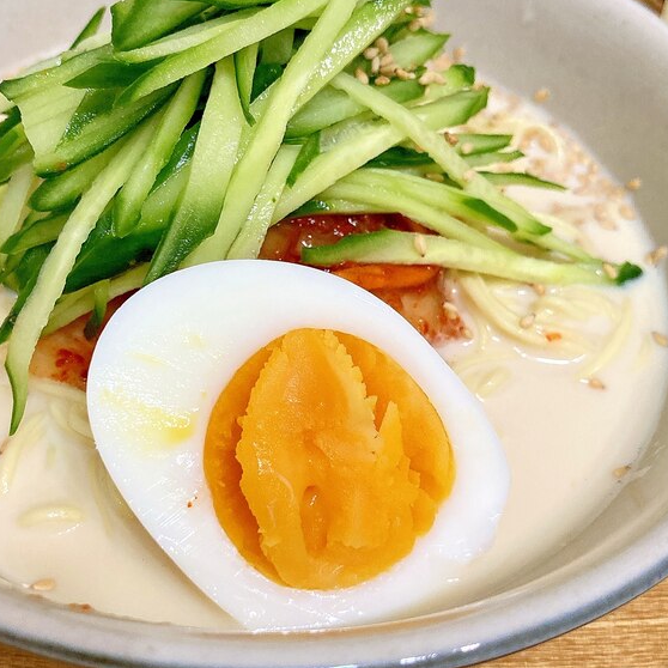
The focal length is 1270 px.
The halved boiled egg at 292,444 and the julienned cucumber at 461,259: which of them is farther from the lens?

It's the julienned cucumber.

